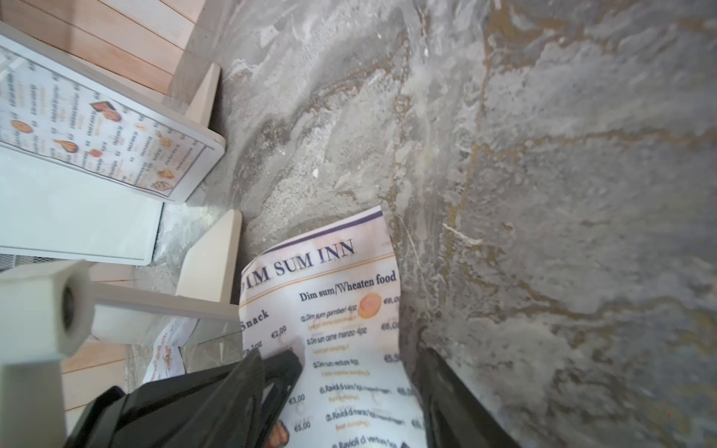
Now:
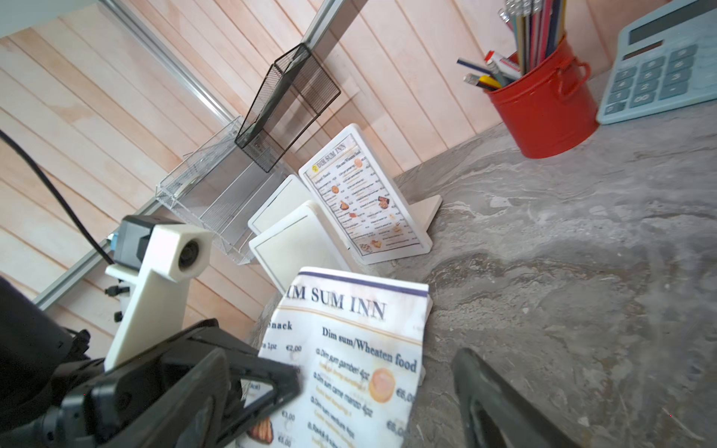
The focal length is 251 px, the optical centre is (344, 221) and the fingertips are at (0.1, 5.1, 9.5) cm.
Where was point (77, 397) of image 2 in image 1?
out of view
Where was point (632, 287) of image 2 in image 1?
[396, 76]
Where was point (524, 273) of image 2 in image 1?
[305, 122]
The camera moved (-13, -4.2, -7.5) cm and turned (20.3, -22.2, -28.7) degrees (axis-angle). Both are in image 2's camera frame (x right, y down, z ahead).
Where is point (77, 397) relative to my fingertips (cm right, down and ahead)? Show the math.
Match in image 1: out of view, so can't triangulate
Depth by eye ≈ 11.3 cm
Right of the camera ≈ -12.0 cm
Down from the camera ≈ 7.5 cm
From the fingertips = (right, down, depth) - fingertips = (-12.0, 7.5, 11.3) - (0.1, 5.1, 9.5) = (-12.1, 2.4, 1.8) cm
Between the fingers? no
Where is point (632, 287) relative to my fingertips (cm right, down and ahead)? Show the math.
Match in image 1: (396, 76)
Lens distortion: small
With the camera's turn undone = (396, 76) rotated by (-20.3, 22.2, 28.7) degrees = (548, 228)
Disparity in x = 548 - 632 = -84 px
Pixels from centre = 548 - 344 = 204 px
Depth = (focal length * move right - pixels from centre * move ahead) / disparity = (251 * (-13) - 204 * (-7.5)) / (-84) = (-3263 - (-1530)) / (-84) = -1733 / (-84) = 20.6 cm
Right of the camera ≈ 23.8 cm
Down from the camera ≈ 5.1 cm
From the fingertips = (right, down, depth) - fingertips = (23.8, 5.1, 20.6) - (0.1, 5.1, 9.5) = (23.7, 0.0, 11.1) cm
Between the fingers? no
